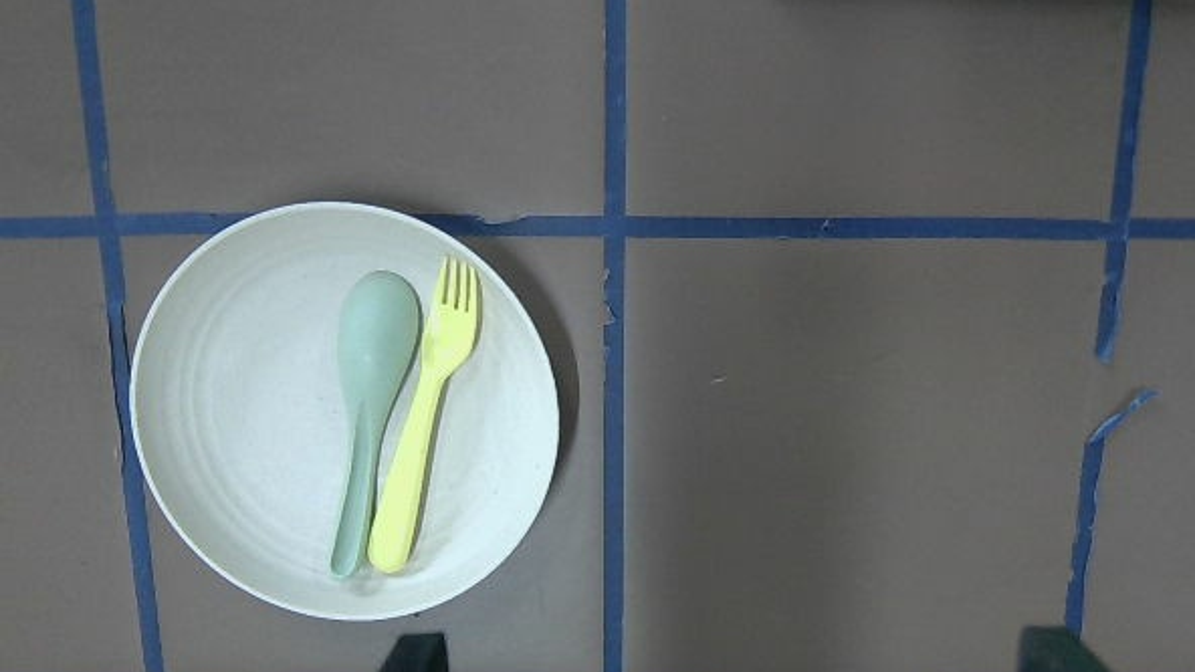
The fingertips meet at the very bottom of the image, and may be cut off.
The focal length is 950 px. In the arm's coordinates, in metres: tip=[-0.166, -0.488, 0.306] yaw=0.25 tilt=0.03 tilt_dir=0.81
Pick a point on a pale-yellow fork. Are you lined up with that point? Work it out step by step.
Pale-yellow fork: pixel (426, 440)
Spot straight below the gripper: (682, 388)
Offset right in the picture ≈ -0.123 m
Offset up in the picture ≈ -0.022 m
Picture right, in the arm's axes = (cos(yaw), sin(yaw)) = (cos(0.25), sin(0.25)) = (0.969, 0.247)
Picture up, in the arm's axes = (-sin(yaw), cos(yaw)) = (-0.247, 0.969)
Move = offset right × picture right + offset up × picture up = -0.123 × (0.969, 0.247) + (-0.022) × (-0.247, 0.969) = (-0.114, -0.052) m
Target = tip + move = (-0.166, -0.488) + (-0.114, -0.052) = (-0.280, -0.540) m
Distance to move = √((-0.114)² + (-0.052)²) = 0.125 m
Lined up (within 0.02 m)? 0.125 ≥ 0.02, so no
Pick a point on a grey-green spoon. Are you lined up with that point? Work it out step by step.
Grey-green spoon: pixel (366, 402)
Spot straight below the gripper: (682, 388)
Offset right in the picture ≈ -0.150 m
Offset up in the picture ≈ -0.002 m
Picture right, in the arm's axes = (cos(yaw), sin(yaw)) = (cos(0.25), sin(0.25)) = (0.969, 0.247)
Picture up, in the arm's axes = (-sin(yaw), cos(yaw)) = (-0.247, 0.969)
Move = offset right × picture right + offset up × picture up = -0.150 × (0.969, 0.247) + (-0.002) × (-0.247, 0.969) = (-0.145, -0.039) m
Target = tip + move = (-0.166, -0.488) + (-0.145, -0.039) = (-0.311, -0.527) m
Distance to move = √((-0.145)² + (-0.039)²) = 0.150 m
Lined up (within 0.02 m)? 0.150 ≥ 0.02, so no
